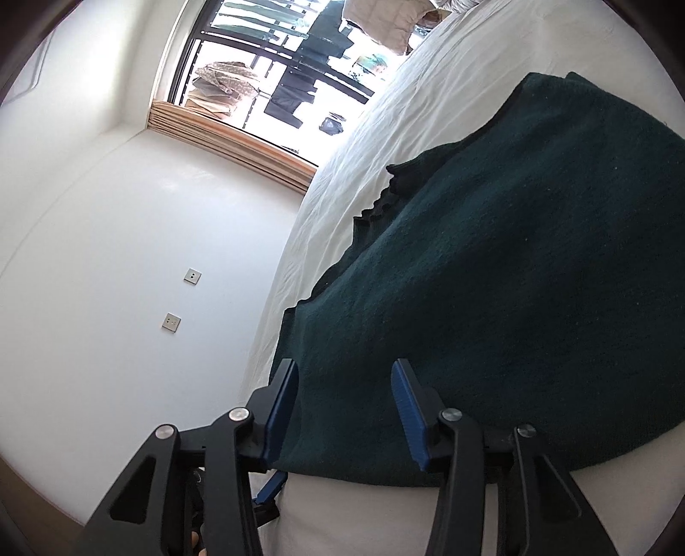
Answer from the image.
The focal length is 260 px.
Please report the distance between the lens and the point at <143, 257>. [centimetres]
141.3

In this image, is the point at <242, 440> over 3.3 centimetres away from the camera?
Yes.

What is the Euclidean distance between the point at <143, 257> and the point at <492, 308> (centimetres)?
196.7

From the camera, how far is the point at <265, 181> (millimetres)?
2382

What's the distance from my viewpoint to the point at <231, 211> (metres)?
1.981

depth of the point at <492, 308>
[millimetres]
116

